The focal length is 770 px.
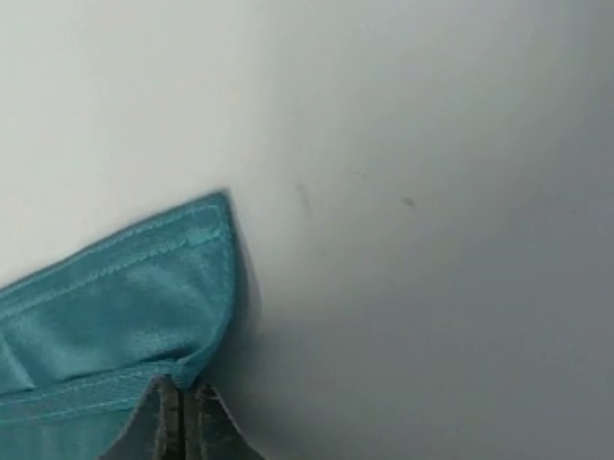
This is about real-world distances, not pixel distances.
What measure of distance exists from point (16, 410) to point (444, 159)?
14.1cm

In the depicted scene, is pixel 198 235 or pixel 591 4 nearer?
pixel 591 4

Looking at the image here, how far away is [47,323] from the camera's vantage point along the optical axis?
18.8 cm

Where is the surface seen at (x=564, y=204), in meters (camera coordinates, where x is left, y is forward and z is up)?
(-0.034, 0.109, 0.003)

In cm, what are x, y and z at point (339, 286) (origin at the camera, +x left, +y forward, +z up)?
(-0.5, 13.2, -1.0)

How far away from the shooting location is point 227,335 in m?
0.150

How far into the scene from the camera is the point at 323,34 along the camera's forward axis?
0.132 meters

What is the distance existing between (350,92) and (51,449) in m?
0.124

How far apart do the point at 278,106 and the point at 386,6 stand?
25 millimetres

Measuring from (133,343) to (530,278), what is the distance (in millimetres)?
91

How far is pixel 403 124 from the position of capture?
12.3cm

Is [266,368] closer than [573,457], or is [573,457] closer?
[573,457]

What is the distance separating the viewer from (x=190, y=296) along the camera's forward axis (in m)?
0.157

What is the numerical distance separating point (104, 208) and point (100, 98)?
0.080 ft

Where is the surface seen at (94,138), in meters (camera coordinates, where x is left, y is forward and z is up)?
(0.048, 0.171, 0.021)

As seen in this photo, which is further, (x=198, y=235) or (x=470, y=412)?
(x=198, y=235)

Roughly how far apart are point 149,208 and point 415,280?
0.212ft

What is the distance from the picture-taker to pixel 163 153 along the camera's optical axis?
0.158 meters

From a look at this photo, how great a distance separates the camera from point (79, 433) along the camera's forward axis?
0.182 metres

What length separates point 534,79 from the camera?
0.111 m

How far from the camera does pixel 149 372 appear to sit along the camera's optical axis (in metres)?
0.164
